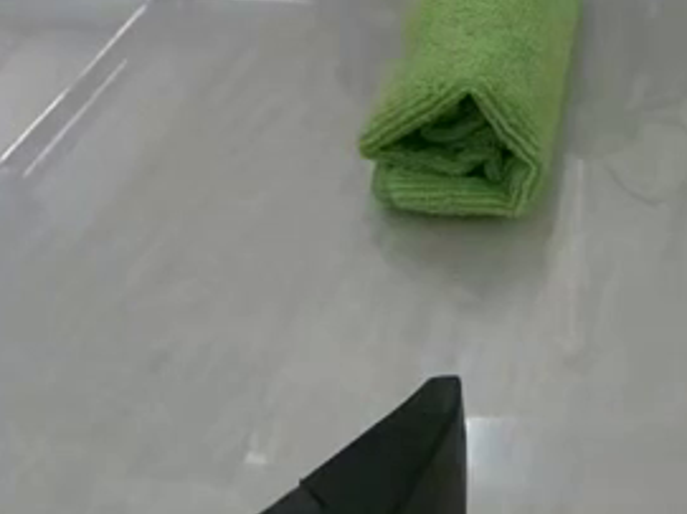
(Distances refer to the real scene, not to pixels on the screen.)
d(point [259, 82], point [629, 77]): 14.1 cm
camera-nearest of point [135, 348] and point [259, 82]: Point [135, 348]
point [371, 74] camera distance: 32.8 cm
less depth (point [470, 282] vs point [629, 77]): Point [470, 282]
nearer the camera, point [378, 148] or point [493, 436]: Point [493, 436]
